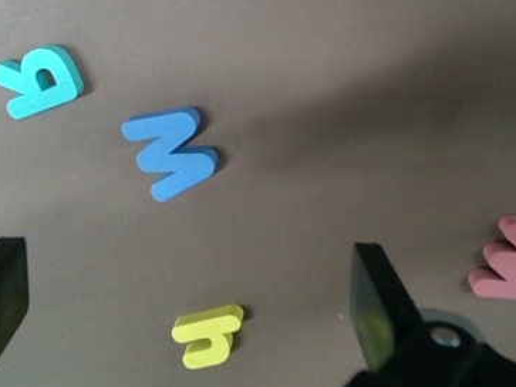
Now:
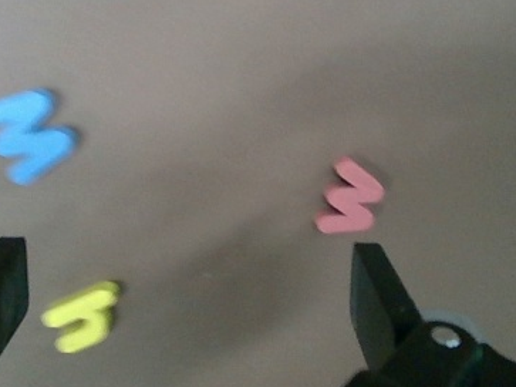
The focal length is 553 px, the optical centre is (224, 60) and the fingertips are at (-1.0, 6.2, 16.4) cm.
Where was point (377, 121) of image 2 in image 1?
out of view
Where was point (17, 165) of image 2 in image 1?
[160, 183]
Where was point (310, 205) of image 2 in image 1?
[465, 263]
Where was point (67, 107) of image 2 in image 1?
[212, 126]
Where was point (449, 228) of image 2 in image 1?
out of view
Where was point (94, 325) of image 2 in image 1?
[216, 346]
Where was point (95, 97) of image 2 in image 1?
[243, 118]
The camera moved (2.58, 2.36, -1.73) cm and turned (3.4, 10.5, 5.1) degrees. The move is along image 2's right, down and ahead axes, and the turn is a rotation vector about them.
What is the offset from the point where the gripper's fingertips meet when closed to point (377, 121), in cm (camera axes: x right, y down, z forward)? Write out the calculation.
Match in image 1: out of view, so can't triangulate
Depth by eye ≈ 25.3 cm
Right of the camera = (x − centre x) × depth / focal length = (377 − 224) × 25.3 / 553 = 7.0 cm
Down from the camera = (y − centre y) × depth / focal length = (121 − 60) × 25.3 / 553 = 2.8 cm
From the fingertips = (right, down, depth) − fingertips = (7.0, 2.8, 25.3) − (-1.0, 6.2, 16.4) = (8.0, -3.4, 8.9) cm
Between the fingers? no
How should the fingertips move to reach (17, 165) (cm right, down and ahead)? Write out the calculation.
Match in image 1: (160, 183)
Lens distortion: small
Without the rotation = (160, 183) rotated by (-3.4, -10.5, -5.1) degrees = (66, 234)
Parallax in y = 234 − 165 = 69 px
Pixels from centre = 234 − 60 = 174 px
Depth = (focal length × move down − pixels from centre × move ahead) / parallax = (553 × 2.36 − 174 × (-1.73)) / 69 = (1305.08 − (-301.02)) / 69 = 1606.1 / 69 = 23.3 cm
Right of the camera = (x − centre x) × depth / focal length = (17 − 224) × 23.3 / 553 = -8.7 cm
Down from the camera = (y − centre y) × depth / focal length = (165 − 60) × 23.3 / 553 = 4.4 cm
From the fingertips = (right, down, depth) − fingertips = (-8.7, 4.4, 23.3) − (-1.0, 6.2, 16.4) = (-7.7, -1.8, 6.9) cm
Between the fingers? no
